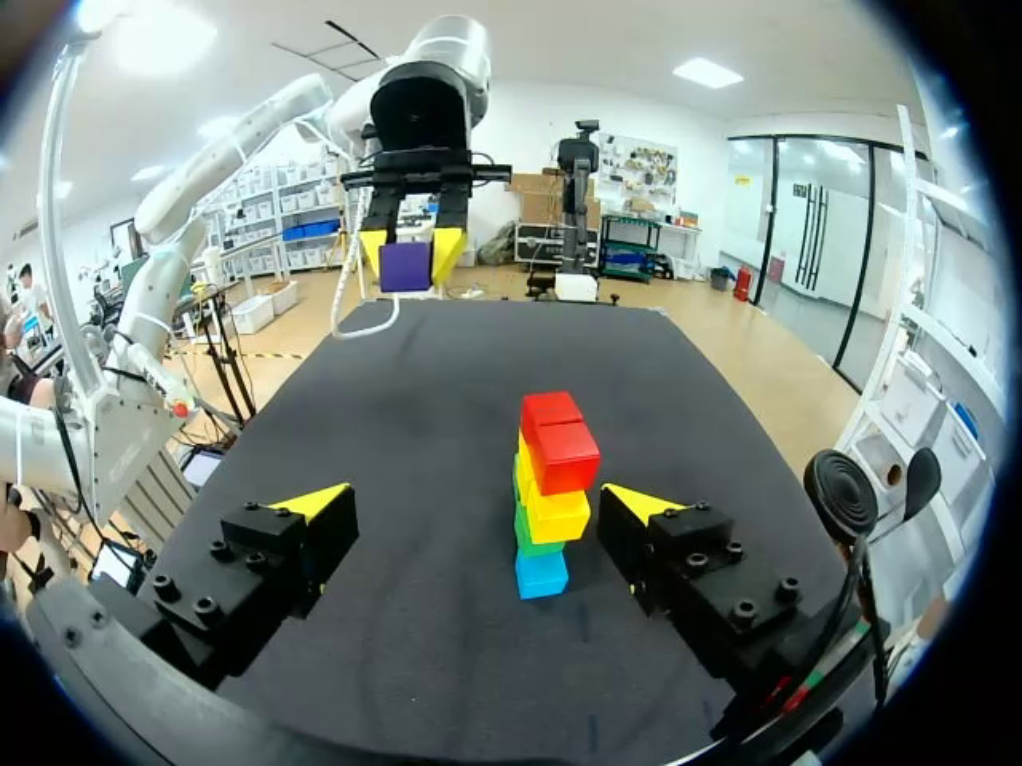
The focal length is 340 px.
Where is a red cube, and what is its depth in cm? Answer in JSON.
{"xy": [566, 454], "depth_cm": 17.2}
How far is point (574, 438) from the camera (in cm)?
18.3
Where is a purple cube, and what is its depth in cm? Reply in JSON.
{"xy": [406, 262], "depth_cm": 19.3}
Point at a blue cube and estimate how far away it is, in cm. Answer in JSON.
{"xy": [540, 573], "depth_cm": 19.3}
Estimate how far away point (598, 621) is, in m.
0.18
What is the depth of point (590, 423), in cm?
37.1
